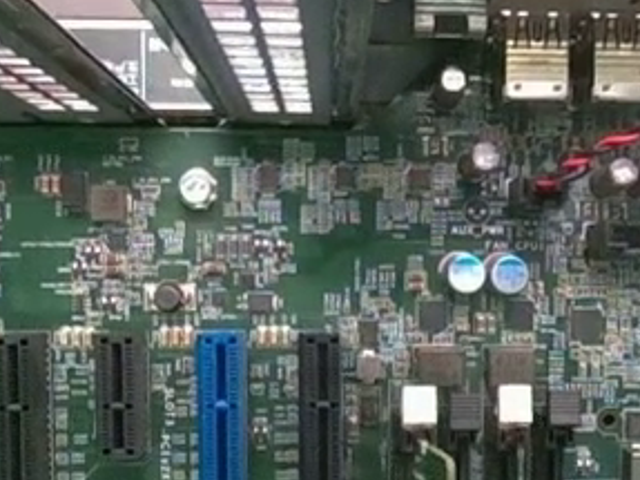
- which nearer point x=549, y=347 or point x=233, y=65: point x=233, y=65
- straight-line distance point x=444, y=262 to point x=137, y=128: 3 inches
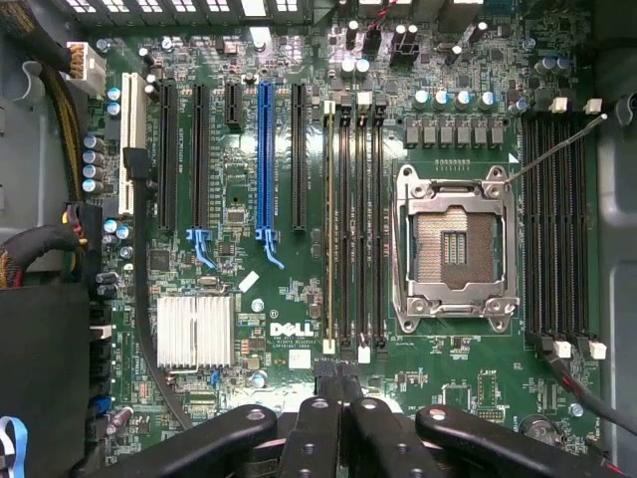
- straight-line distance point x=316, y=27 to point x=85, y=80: 6 inches
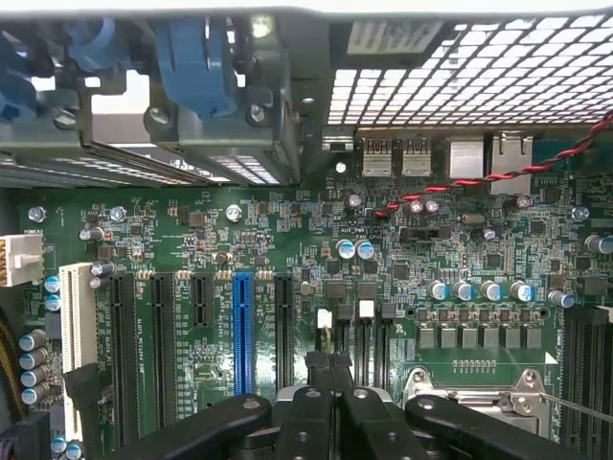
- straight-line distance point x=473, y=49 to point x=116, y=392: 8 inches
